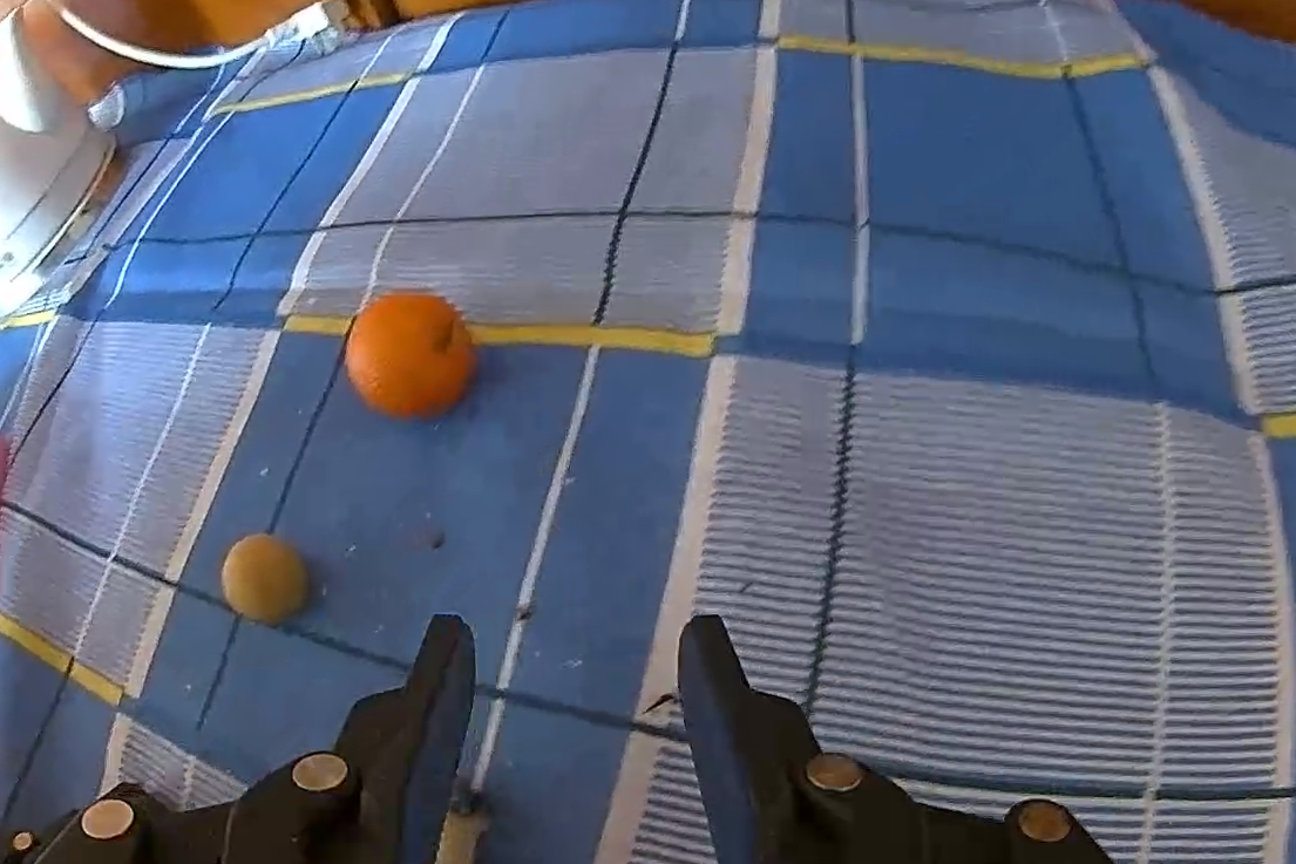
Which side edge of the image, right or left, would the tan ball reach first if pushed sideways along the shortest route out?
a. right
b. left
b.
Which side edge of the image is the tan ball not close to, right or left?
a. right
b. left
a.
